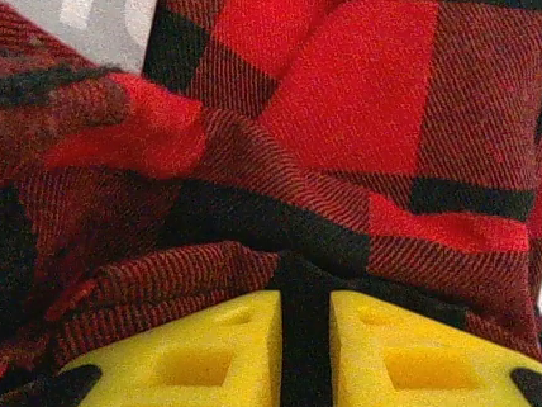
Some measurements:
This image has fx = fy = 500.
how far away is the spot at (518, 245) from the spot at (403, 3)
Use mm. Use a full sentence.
The segment joining the spot at (403, 3) and the spot at (518, 245) has a length of 60 mm.
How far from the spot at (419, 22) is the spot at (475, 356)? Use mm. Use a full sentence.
The Euclidean distance from the spot at (475, 356) to the spot at (419, 22) measures 76 mm.
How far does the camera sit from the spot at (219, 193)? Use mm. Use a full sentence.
The camera is separated from the spot at (219, 193) by 101 mm.
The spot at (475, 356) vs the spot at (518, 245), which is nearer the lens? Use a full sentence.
Of the spot at (518, 245) and the spot at (475, 356), the one nearer the lens is the spot at (475, 356).
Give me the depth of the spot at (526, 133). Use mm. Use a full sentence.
The distance from the camera to the spot at (526, 133) is 107 mm.
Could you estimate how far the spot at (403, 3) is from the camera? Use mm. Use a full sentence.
By my estimate, the spot at (403, 3) is 111 mm from the camera.
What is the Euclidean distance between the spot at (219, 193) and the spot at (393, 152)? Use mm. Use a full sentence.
The spot at (219, 193) and the spot at (393, 152) are 39 mm apart.
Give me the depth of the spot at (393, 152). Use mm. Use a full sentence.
The distance between the lens and the spot at (393, 152) is 109 mm.
